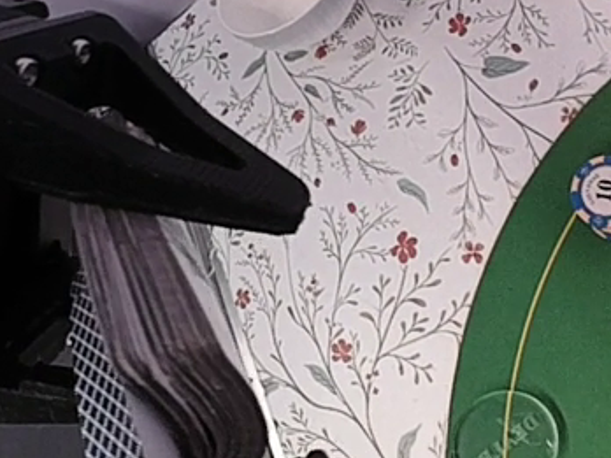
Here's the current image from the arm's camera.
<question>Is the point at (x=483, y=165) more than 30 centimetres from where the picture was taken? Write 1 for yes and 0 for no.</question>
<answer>1</answer>
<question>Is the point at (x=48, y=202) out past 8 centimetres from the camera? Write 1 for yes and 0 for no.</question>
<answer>1</answer>
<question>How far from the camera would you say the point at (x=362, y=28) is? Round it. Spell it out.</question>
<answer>forty-five centimetres</answer>
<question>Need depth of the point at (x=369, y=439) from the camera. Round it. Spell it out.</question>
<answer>thirty-five centimetres</answer>
